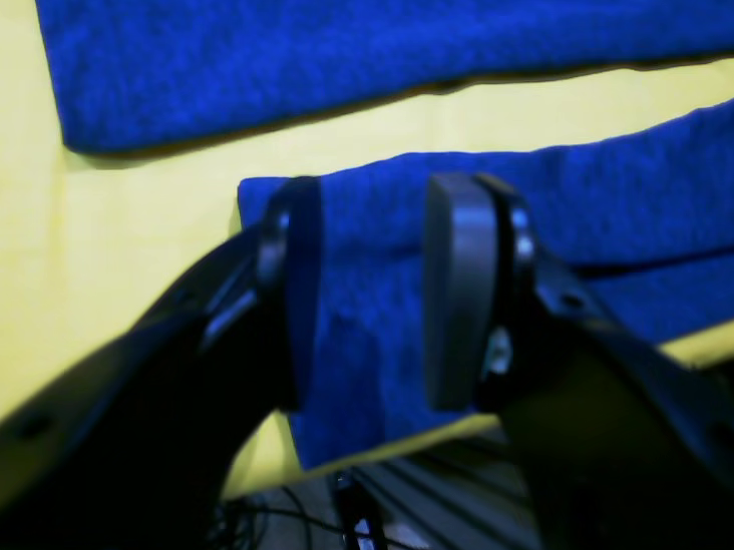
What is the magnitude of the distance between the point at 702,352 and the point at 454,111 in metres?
0.121

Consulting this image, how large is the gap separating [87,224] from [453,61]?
12.7cm

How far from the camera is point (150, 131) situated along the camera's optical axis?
0.163 m

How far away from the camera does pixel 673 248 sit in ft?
0.599

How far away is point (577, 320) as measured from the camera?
0.077 meters

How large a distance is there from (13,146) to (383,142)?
0.108 m

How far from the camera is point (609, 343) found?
72 millimetres

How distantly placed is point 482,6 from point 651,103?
7.5 cm

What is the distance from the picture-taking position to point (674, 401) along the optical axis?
62 millimetres

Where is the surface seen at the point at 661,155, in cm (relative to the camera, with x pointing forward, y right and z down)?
(18.8, 10.5, -4.3)

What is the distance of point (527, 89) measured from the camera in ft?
0.635

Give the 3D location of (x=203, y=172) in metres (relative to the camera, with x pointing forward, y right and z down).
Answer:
(0.168, -0.050, -0.031)

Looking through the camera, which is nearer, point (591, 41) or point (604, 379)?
point (604, 379)

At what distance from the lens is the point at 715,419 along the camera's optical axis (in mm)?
60

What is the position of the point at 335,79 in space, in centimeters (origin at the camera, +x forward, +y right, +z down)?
(17.6, -1.0, -6.4)

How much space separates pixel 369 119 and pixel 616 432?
13.7 cm

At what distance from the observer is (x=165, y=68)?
16.7 cm

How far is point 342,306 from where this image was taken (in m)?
0.166

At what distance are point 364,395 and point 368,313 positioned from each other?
0.080 ft
